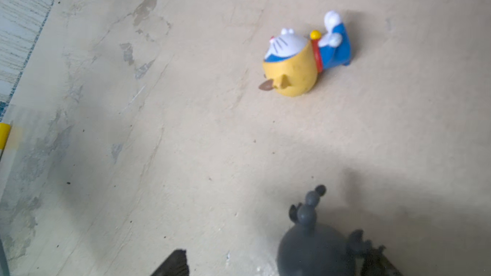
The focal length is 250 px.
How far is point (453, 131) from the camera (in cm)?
9.7
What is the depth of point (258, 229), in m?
0.129
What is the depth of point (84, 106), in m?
0.267
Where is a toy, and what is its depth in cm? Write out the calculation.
Position in the image: (297, 58)
Edges: (264, 72), (349, 40)
Apparent size = √((349 - 264)² + (72 - 40)²) = 91 px
True size ≈ 4.1 cm
Distance from the camera = focal length · true size / apparent size = 250 · 4.1 / 91 = 11.3 cm
